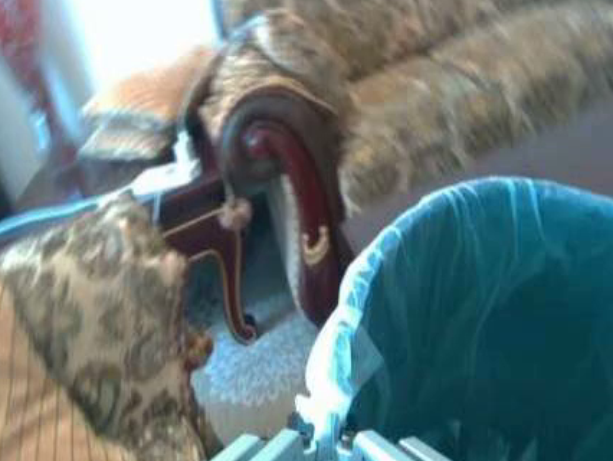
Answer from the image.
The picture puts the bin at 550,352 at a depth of 1 foot.
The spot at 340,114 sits 5 feet from the camera.
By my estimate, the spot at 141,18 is 7 feet from the camera.
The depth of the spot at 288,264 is 5 feet.
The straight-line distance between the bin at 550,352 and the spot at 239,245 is 4 feet.
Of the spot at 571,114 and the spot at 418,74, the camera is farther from the spot at 418,74.
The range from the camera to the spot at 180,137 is 5 feet.
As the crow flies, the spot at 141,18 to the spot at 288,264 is 4 feet.
